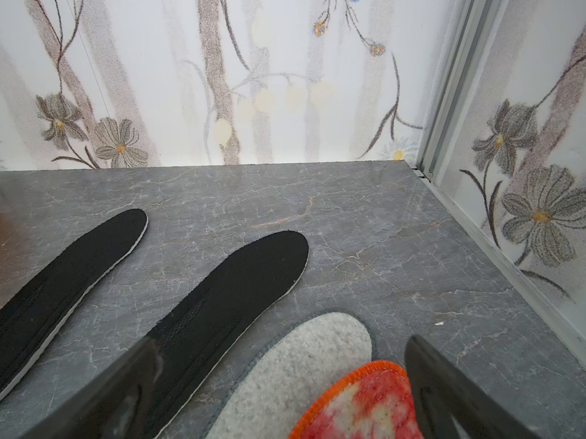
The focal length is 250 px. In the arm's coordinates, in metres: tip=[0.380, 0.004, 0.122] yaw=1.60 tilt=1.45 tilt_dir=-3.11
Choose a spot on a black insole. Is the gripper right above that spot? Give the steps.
Black insole: pixel (196, 333)
Going straight down, the gripper lands: below the image
Error right in the image ≈ -0.075 m
Error up in the image ≈ 0.072 m
Image right, in the arm's axes = (cos(yaw), sin(yaw)) = (cos(1.60), sin(1.60)) = (-0.029, 1.000)
Image up, in the arm's axes = (-sin(yaw), cos(yaw)) = (-1.000, -0.029)
Move = error right · image right + error up · image up = -0.075 · (-0.029, 1.000) + 0.072 · (-1.000, -0.029) = (-0.070, -0.077) m
New position = tip + move = (0.380, 0.004) + (-0.070, -0.077) = (0.310, -0.073) m
Length of the move = √((-0.070)² + (-0.077)²) = 0.104 m
Lined up (within 0.02 m)? 0.104 ≥ 0.02, so no
